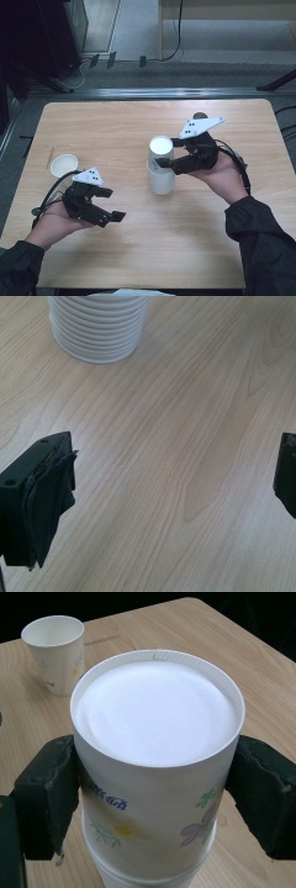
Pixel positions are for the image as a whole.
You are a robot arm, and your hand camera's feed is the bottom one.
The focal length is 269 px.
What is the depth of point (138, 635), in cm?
45.4
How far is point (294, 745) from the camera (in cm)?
29.8
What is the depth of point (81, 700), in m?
0.087
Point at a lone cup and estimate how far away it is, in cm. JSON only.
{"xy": [53, 650], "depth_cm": 29.6}
